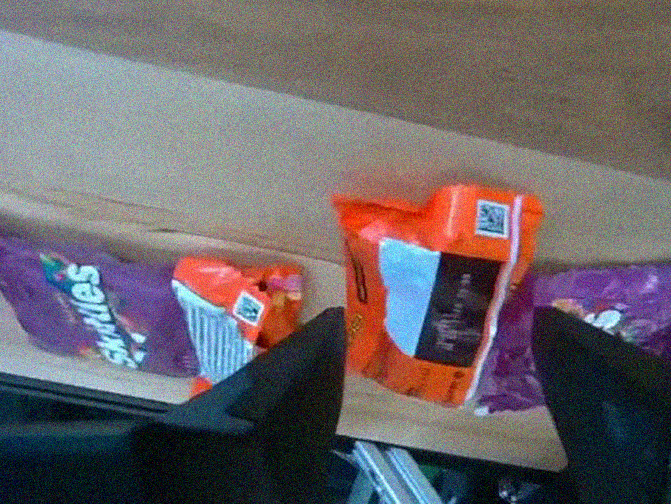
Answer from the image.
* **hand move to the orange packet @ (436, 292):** 0.3 cm left, 0.6 cm up, 0.6 cm forward
